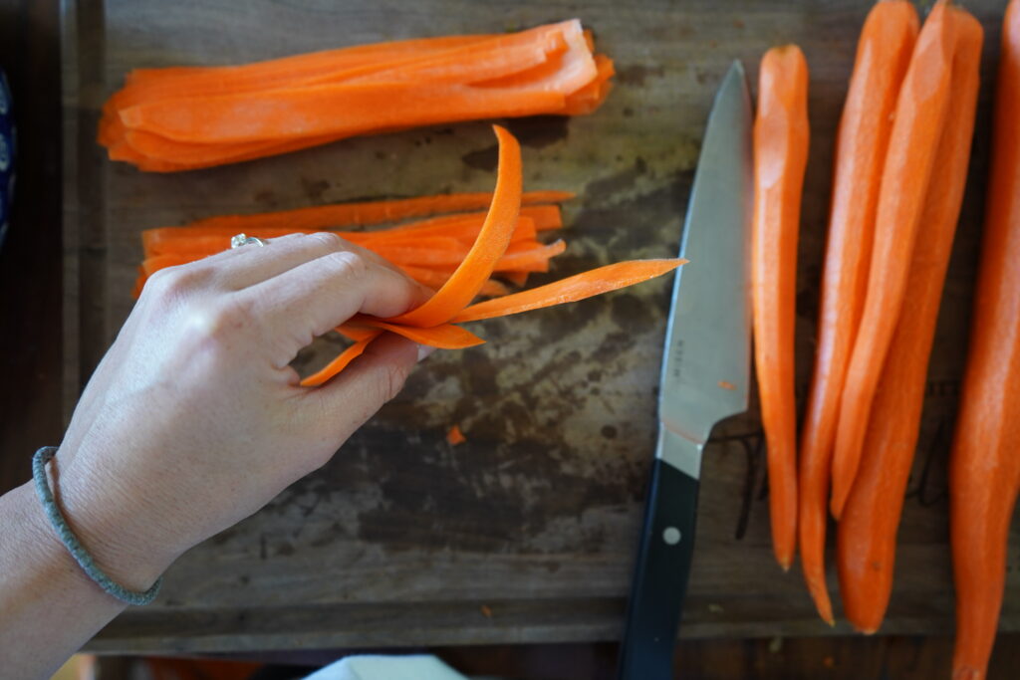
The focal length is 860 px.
Question: Roughly how far is the gray beaded bracelet at pixel [73, 539] from the spot at [253, 133] in the actual scene? In centimeters, please.
Answer: about 23.0 cm

Question: Which one is more in the foreground, the spot at [192, 516] or the spot at [253, 133]?
Answer: the spot at [192, 516]

Question: How far is the gray beaded bracelet at pixel [73, 539] from me, looking through this camera? In centimeters, please.
Answer: about 30.0 cm

Question: How far is it from the spot at [964, 78] over to the spot at [192, 516]? In centimeters, please.
Answer: about 42.3 cm

